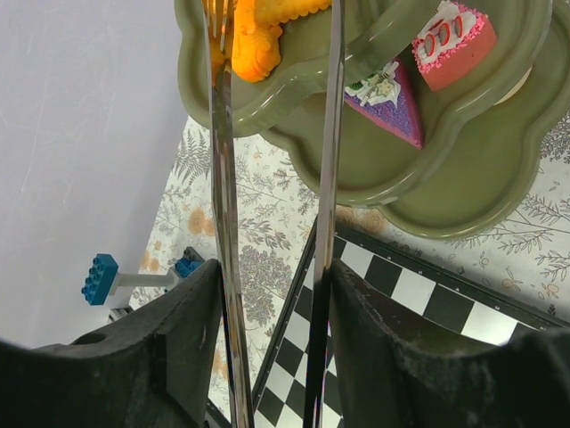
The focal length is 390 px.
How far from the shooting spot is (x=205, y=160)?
2.110ft

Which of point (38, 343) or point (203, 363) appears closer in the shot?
point (203, 363)

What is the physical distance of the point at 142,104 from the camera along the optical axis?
67.9 centimetres

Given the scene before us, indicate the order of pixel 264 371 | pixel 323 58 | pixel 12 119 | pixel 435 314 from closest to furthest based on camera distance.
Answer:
1. pixel 323 58
2. pixel 435 314
3. pixel 264 371
4. pixel 12 119

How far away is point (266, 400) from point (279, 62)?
414mm

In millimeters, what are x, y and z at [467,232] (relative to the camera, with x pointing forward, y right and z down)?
(363, 170, 17)

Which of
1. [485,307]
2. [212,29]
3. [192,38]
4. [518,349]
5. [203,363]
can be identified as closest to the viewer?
[518,349]

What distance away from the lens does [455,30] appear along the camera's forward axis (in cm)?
24.0

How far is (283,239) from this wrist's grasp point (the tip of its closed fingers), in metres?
0.37

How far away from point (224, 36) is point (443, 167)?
0.989 ft

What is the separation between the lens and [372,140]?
0.30 m

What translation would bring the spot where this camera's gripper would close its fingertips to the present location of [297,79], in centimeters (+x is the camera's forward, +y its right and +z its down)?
(4.7, 1.0, -8.8)

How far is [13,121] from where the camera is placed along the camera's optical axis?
55.1 centimetres

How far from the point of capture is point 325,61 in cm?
18.7

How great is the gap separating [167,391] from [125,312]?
0.77 meters

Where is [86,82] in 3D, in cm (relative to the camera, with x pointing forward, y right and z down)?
(60.2, -31.5, -20.9)

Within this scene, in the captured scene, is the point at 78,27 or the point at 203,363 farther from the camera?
the point at 78,27

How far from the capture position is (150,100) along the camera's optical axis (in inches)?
26.92

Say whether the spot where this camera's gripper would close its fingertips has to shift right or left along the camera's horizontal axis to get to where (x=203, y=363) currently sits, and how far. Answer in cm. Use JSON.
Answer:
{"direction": "left", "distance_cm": 1.9}

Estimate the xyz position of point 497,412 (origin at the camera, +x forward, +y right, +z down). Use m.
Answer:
(0.040, 0.022, 0.021)

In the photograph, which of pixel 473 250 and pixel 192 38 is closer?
pixel 192 38

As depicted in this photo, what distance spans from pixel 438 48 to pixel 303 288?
30.2cm

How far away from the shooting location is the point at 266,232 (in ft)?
1.77

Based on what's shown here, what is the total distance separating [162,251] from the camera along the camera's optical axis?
69.0 centimetres

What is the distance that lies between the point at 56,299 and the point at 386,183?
674 mm

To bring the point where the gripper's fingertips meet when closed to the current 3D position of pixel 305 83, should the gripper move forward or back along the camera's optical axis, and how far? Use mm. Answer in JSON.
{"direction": "forward", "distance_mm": 47}

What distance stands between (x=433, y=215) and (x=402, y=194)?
133mm
